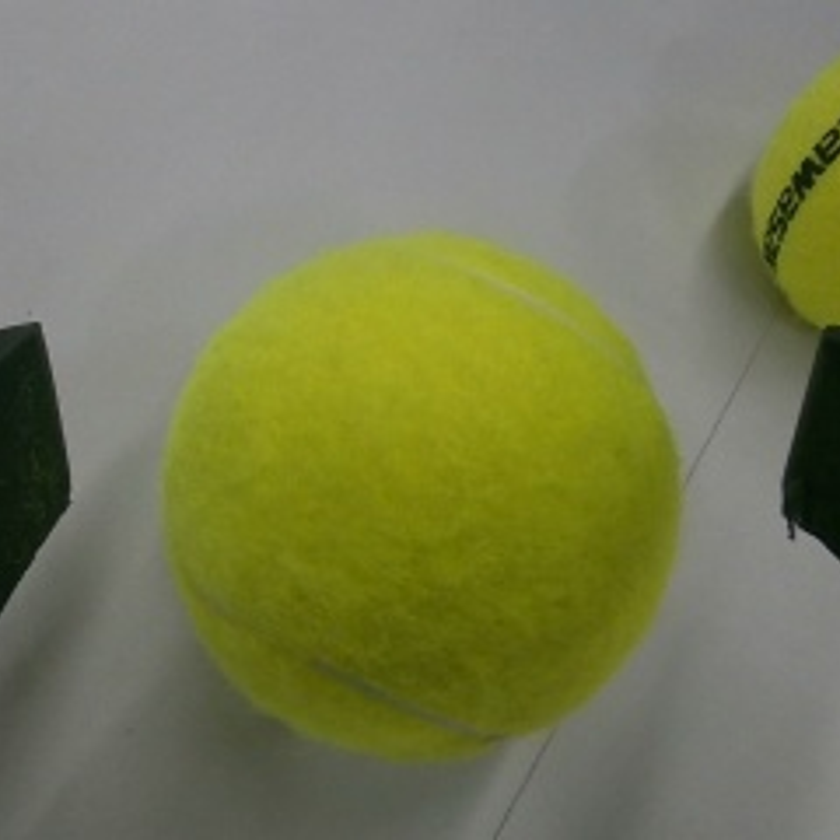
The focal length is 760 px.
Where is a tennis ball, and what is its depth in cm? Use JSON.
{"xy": [421, 495], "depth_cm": 7.0}
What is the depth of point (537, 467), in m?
0.073
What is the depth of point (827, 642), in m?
0.152
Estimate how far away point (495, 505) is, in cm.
7.1
